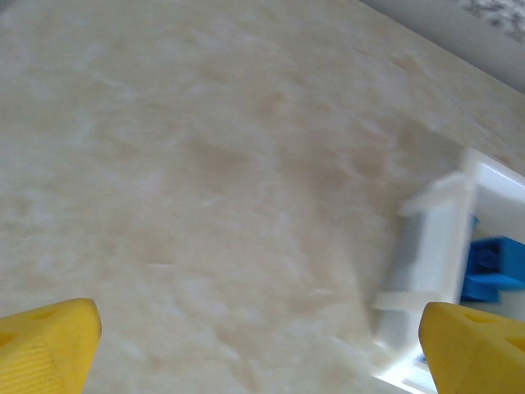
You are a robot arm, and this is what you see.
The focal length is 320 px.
(1) Does the end effector need a leftward or rightward shift to align with the blue-brick bin at pixel [426, 246]?
Solution: right
(2) If the end effector travels 31 cm straight along where it's pointed, does it stop short of the blue-brick bin at pixel [426, 246]? (Y/N)
Solution: N
